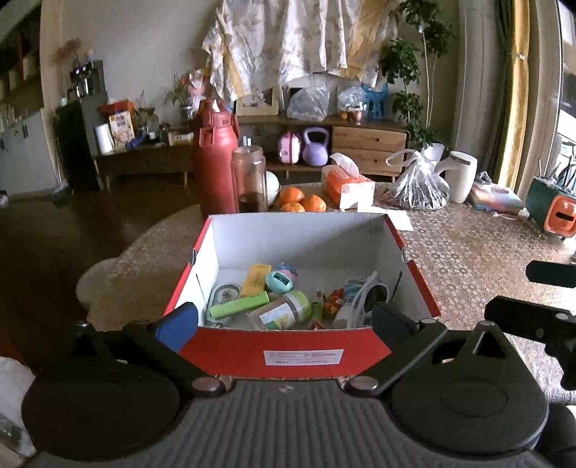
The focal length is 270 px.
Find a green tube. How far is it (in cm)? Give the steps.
Location: (239, 306)
Edge pixels: (209, 314), (269, 298)
Apparent size = sqrt((269 - 209)^2 + (314 - 298)^2) = 62 px
True size: about 8.3 cm
Depth = focal length * true size / apparent size = 270 * 8.3 / 62 = 36.1 cm
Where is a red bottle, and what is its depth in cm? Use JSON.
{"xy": [216, 162], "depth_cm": 49.9}
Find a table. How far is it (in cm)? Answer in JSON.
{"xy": [479, 252], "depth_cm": 47.5}
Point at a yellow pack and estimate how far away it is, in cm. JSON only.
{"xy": [256, 279], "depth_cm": 38.9}
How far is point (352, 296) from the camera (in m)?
0.366
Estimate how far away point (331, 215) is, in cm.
39.9
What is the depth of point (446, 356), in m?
0.080
